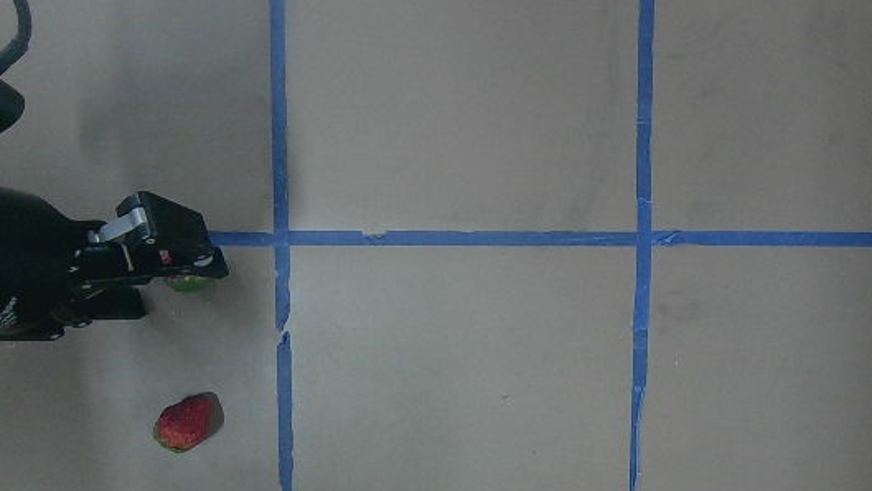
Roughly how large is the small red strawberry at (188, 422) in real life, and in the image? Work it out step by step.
Actual span: about 4.5 cm
Edge pixels: (156, 439), (220, 407)
Span in the image = sqrt((220 - 156)^2 + (439 - 407)^2) = 72 px
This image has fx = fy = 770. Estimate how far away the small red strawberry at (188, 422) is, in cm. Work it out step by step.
Depth = focal length * actual span / span in the image = 770 * 4.5 / 72 = 48.1 cm
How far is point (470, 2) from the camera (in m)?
0.500
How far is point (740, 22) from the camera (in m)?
0.501
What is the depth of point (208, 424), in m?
0.518
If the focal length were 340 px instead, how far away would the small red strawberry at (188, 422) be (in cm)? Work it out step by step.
Depth = focal length * actual span / span in the image = 340 * 4.5 / 72 = 21.2 cm
